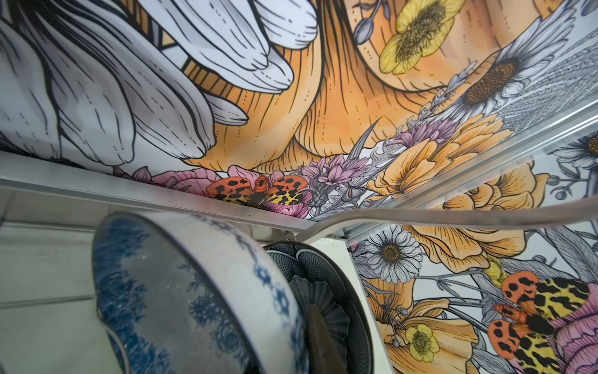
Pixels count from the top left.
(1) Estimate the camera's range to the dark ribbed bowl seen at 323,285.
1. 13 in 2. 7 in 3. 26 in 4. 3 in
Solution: 2. 7 in
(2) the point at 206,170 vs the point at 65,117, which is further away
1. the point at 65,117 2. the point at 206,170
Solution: 2. the point at 206,170
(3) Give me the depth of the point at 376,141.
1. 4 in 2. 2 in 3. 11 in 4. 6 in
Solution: 3. 11 in
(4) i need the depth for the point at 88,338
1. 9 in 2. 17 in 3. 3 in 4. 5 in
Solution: 4. 5 in
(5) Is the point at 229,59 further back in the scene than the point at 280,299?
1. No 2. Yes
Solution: 2. Yes
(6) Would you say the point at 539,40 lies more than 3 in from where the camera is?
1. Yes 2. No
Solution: 1. Yes
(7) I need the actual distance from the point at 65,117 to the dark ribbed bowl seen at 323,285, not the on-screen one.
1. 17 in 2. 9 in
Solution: 2. 9 in
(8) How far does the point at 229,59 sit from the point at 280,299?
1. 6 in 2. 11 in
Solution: 1. 6 in
